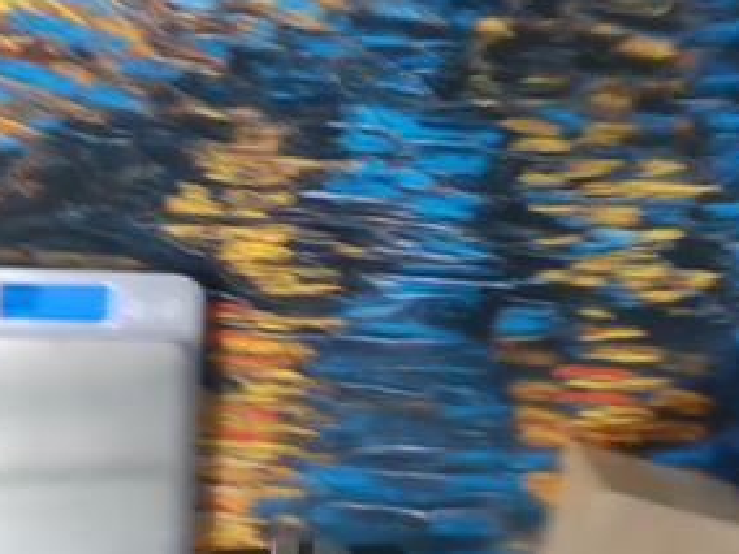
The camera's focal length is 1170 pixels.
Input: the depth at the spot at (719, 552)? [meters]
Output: 0.382 meters
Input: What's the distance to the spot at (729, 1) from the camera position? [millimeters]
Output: 415 millimeters
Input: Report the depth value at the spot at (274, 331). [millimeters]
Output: 432 millimeters
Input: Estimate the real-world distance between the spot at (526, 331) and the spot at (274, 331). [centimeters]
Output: 9.2 centimeters
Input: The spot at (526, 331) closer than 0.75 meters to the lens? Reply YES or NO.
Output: YES
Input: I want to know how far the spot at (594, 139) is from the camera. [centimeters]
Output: 42.2 centimeters
